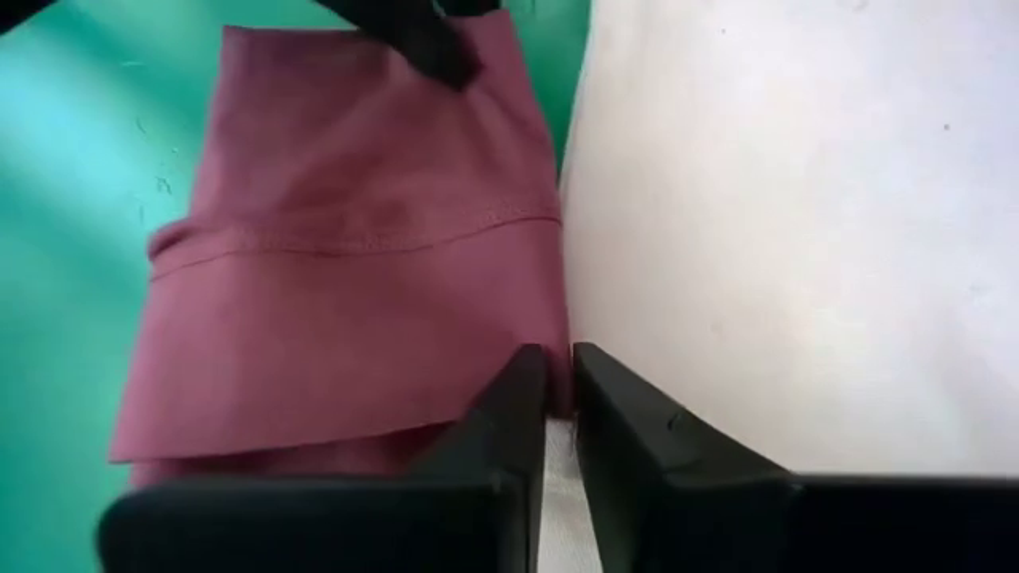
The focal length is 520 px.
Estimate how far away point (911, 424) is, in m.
0.107
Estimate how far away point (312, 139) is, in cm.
14.7
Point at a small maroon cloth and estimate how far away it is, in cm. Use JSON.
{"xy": [355, 287], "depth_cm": 13.5}
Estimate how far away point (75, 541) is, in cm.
19.0
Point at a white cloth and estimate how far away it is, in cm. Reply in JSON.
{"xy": [790, 177], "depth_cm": 13.4}
